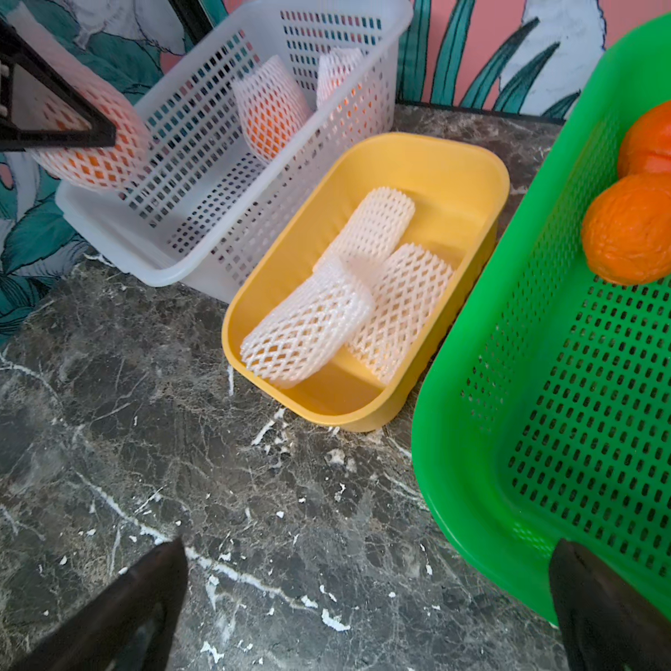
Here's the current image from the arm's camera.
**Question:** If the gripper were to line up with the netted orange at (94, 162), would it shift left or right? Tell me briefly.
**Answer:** left

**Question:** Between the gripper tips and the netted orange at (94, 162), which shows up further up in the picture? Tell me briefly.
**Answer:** The netted orange at (94, 162) is further up in the picture.

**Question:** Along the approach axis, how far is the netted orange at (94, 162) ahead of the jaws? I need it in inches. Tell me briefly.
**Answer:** 9.4 in from the fingertips.

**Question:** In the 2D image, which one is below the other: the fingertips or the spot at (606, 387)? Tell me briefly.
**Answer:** In the 2D image, the fingertips are below the spot at (606, 387).

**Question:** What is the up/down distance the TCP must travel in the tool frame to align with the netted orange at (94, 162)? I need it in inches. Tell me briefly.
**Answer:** Looks like 3.0 in up.

